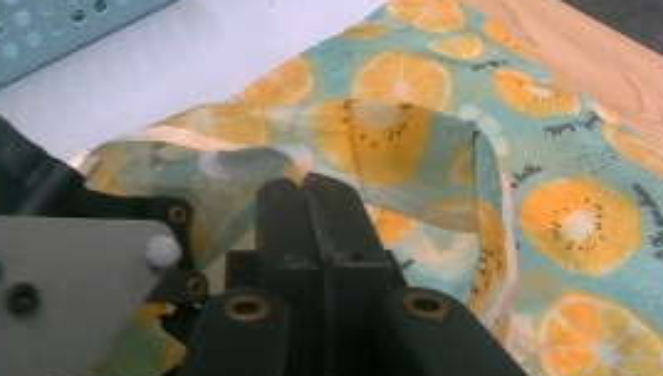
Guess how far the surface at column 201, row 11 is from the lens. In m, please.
0.342 metres
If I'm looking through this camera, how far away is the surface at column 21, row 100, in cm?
29.5 centimetres
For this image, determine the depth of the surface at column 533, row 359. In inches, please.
8.7 inches
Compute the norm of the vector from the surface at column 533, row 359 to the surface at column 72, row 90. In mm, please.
274 millimetres
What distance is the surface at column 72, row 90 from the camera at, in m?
0.301 metres
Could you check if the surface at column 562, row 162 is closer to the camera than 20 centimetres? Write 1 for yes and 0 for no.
0
